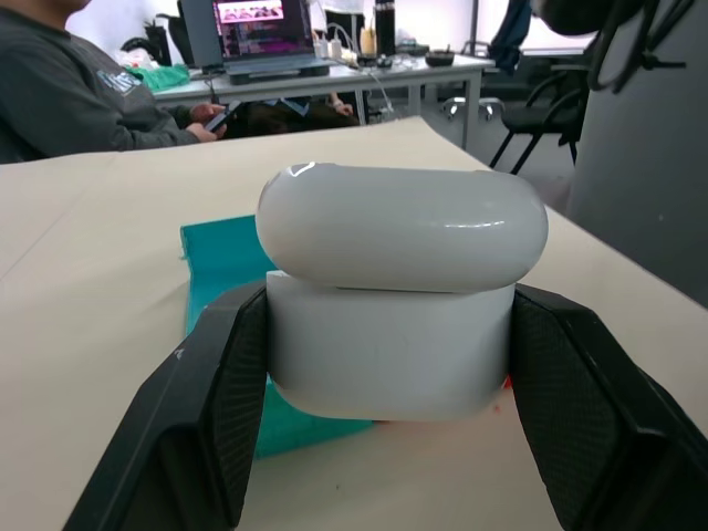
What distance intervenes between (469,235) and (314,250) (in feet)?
0.088

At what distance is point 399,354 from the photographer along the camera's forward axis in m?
0.084

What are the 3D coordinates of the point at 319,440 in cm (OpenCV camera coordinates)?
(-1.3, 6.7, 16.6)

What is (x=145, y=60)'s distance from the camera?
131.8 cm

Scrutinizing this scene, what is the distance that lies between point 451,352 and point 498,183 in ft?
0.109

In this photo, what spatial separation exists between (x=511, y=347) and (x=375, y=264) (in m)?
0.037

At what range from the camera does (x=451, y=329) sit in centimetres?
8.4

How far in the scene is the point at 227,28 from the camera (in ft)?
4.307

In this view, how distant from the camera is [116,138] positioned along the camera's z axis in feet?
2.673

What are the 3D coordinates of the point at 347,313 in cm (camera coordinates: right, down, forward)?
(-0.1, 0.9, 8.4)

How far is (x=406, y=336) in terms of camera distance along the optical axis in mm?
84

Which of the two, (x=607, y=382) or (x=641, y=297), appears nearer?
(x=607, y=382)

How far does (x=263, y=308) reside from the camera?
90 millimetres

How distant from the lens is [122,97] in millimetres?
872

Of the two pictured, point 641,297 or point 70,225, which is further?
point 70,225

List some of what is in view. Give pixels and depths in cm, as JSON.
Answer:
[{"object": "white case", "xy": [401, 299], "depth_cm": 8.3}]

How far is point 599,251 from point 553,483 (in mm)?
273
